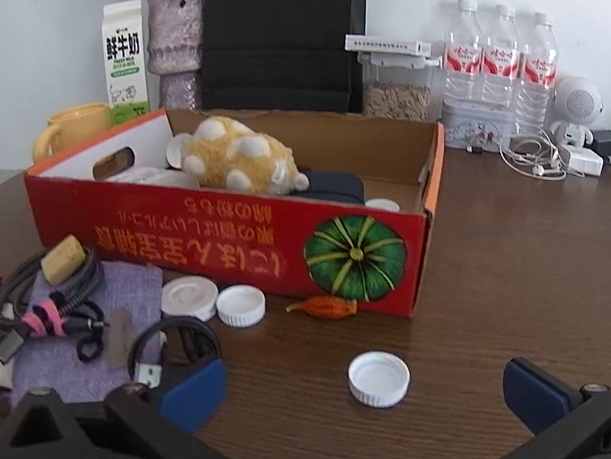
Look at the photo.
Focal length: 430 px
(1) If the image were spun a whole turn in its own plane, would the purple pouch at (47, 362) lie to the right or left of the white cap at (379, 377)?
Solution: Left
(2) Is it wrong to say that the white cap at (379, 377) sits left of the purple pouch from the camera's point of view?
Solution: Yes
